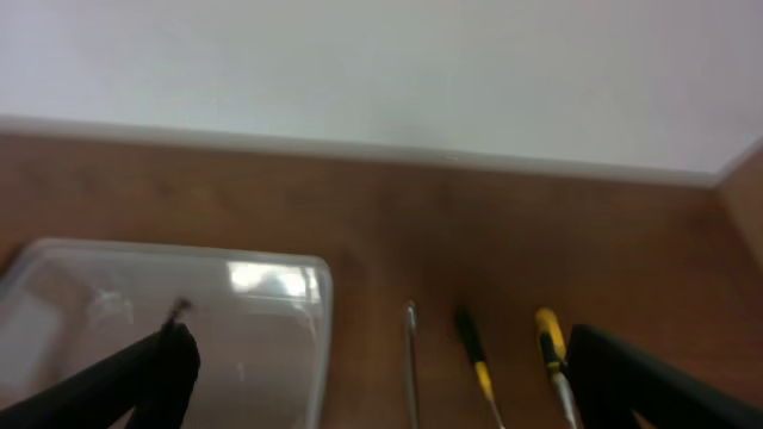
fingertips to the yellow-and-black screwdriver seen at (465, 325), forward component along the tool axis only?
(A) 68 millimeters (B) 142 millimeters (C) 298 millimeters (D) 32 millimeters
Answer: C
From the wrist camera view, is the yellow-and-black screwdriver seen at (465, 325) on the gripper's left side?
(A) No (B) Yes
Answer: A
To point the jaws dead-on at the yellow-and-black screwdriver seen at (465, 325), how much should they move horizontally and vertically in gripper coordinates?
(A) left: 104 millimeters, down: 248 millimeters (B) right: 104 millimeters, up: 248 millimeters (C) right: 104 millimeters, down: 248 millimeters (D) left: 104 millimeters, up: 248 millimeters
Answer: C
